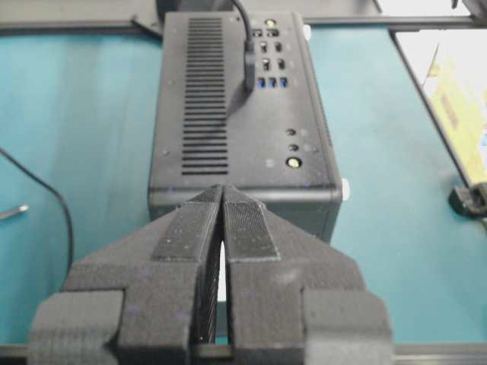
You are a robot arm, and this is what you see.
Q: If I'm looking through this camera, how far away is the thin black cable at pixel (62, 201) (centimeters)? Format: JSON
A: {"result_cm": 53.6}
